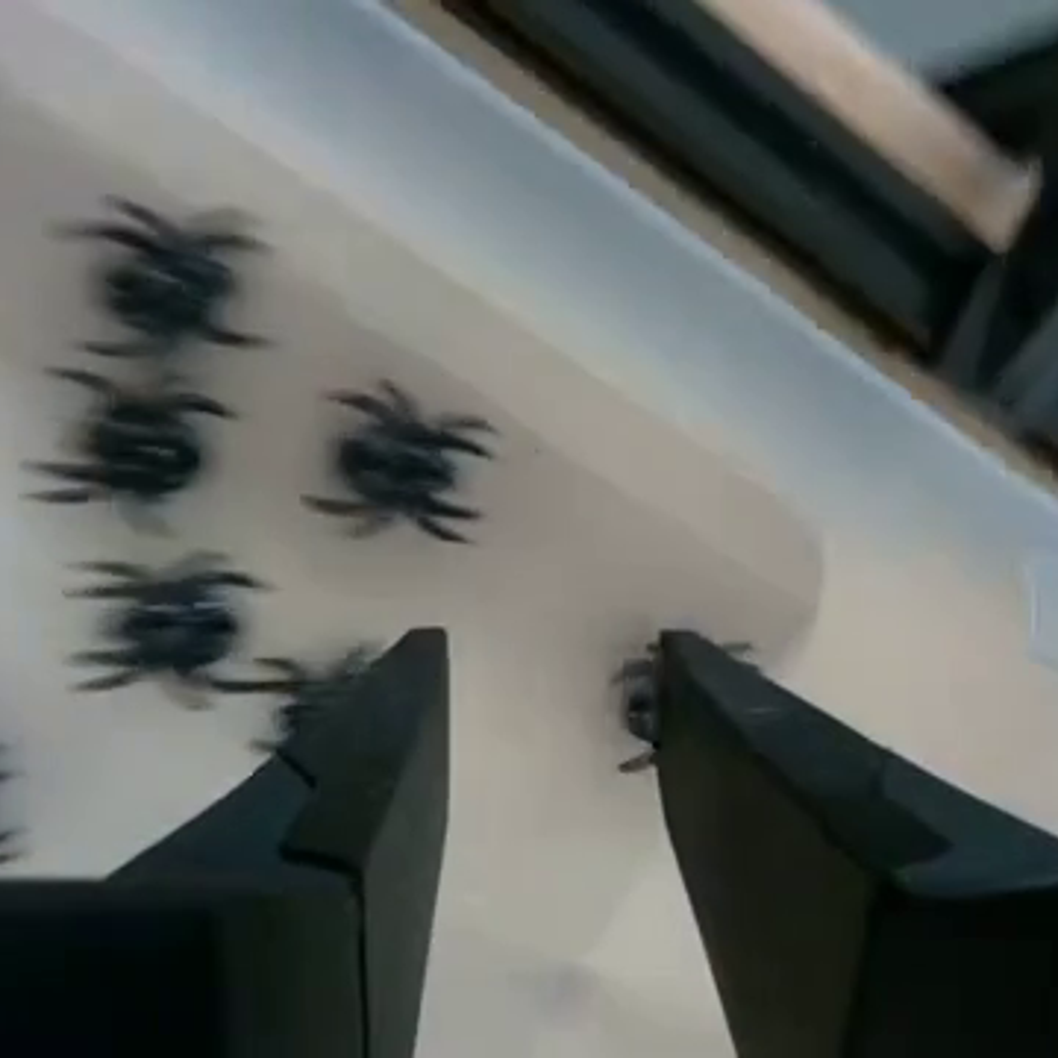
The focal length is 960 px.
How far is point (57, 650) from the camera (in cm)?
16.6
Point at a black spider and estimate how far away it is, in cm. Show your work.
Pixel: (166, 280)
Edges: (164, 218), (164, 351)
Apparent size = 351 - 218 = 133 px
Actual size: about 2.2 cm
Depth = focal length * actual size / apparent size = 960 * 2.2 / 133 = 15.9 cm
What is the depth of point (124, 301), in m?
0.16
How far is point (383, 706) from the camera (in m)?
0.08
